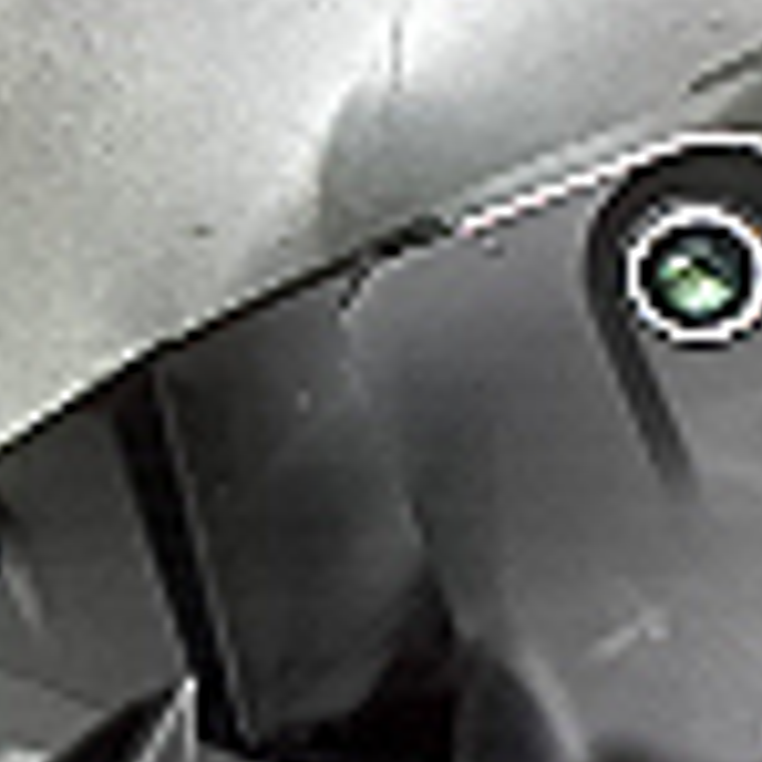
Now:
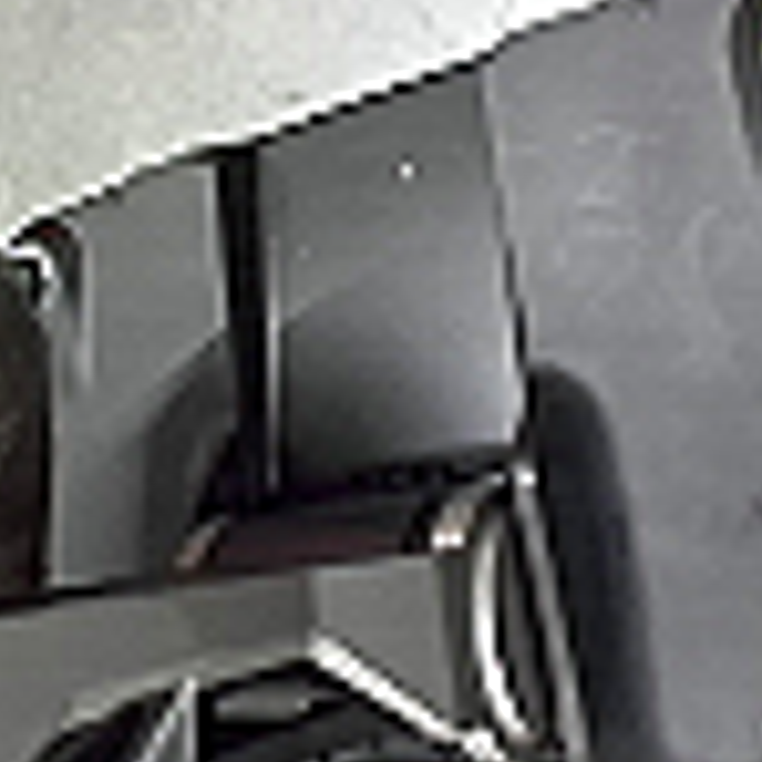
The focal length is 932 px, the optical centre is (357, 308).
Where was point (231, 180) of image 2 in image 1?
[130, 427]
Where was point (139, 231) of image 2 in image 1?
[54, 490]
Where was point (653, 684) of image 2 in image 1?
out of view
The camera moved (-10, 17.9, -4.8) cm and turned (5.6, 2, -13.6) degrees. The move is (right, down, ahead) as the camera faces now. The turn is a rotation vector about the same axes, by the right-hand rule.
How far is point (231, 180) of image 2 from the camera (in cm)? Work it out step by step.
In image 1: (130, 427)
Lens distortion: small
Without the rotation = (130, 427) rotated by (-5.6, -2, 13.6) degrees = (59, 459)
Parallax in y = 459 - 180 = 279 px
Pixels from centre = 459 - 308 = 151 px
Depth = (focal length * move down - pixels from centre * move ahead) / parallax = (932 * 17.9 - 151 * (-4.8)) / 279 = (16682.8 - (-724.8)) / 279 = 17407.6 / 279 = 62.4 cm
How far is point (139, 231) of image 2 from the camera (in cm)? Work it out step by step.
In image 1: (54, 490)
Lens distortion: small
Without the rotation = (54, 490) rotated by (-5.6, -2, 13.6) degrees = (-35, 505)
Parallax in y = 505 - 231 = 274 px
Pixels from centre = 505 - 308 = 197 px
Depth = (focal length * move down - pixels from centre * move ahead) / parallax = (932 * 17.9 - 197 * (-4.8)) / 274 = (16682.8 - (-945.6)) / 274 = 17628.4 / 274 = 64.3 cm
